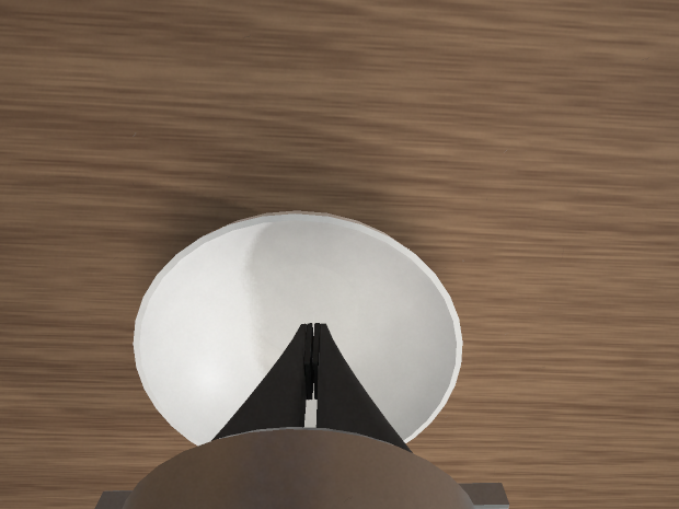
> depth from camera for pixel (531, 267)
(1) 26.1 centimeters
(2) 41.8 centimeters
(1) 26.1 centimeters
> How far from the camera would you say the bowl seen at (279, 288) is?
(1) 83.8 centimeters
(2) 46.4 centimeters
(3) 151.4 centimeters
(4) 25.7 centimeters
(4) 25.7 centimeters
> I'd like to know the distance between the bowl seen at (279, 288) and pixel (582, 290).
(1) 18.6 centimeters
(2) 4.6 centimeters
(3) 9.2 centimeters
(1) 18.6 centimeters
